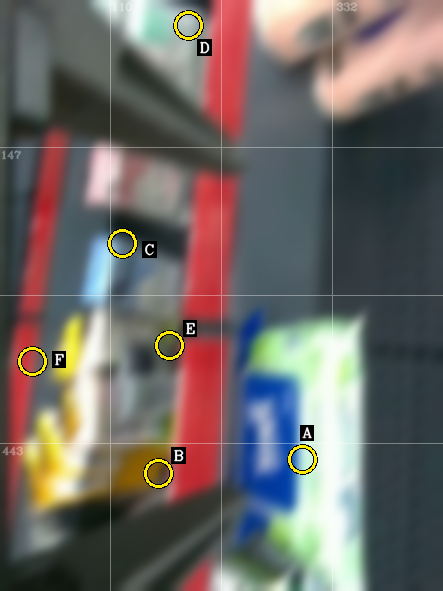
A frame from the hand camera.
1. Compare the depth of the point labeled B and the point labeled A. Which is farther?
The point labeled B
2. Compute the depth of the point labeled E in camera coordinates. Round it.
About 78 centimeters
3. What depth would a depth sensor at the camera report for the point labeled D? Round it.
About 75 centimeters
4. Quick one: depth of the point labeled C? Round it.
About 73 centimeters
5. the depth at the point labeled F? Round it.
About 70 centimeters
